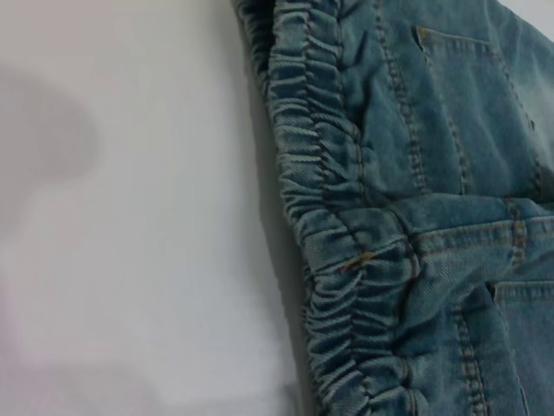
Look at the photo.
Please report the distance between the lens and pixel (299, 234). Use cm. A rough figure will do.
roughly 21 cm
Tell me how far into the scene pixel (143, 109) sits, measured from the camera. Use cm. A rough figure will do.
roughly 20 cm
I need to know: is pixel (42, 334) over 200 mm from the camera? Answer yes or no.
no
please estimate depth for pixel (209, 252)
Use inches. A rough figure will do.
roughly 8 in
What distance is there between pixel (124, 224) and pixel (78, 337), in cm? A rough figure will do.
roughly 4 cm
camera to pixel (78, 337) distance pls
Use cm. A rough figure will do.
roughly 16 cm
